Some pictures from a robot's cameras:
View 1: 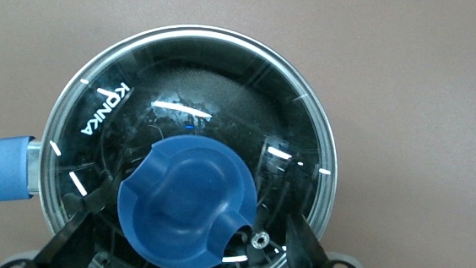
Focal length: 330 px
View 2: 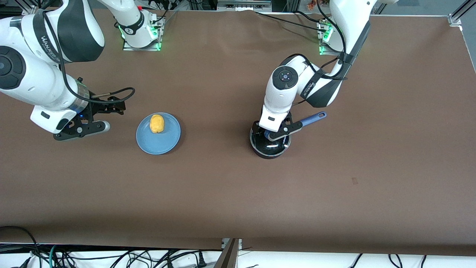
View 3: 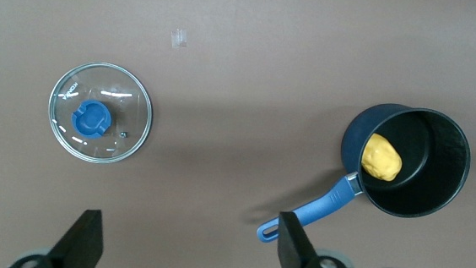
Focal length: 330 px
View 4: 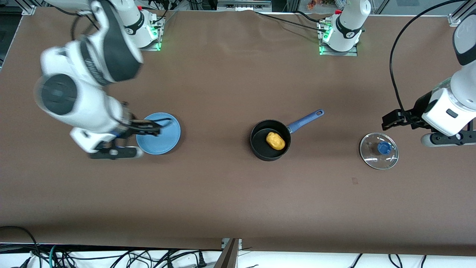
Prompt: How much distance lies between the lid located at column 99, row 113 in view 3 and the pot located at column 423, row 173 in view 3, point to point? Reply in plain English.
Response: roughly 0.549 meters

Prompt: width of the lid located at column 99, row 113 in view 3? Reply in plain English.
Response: Roughly 0.172 meters.

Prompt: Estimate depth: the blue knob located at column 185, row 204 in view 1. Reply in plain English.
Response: 0.147 meters, roughly.

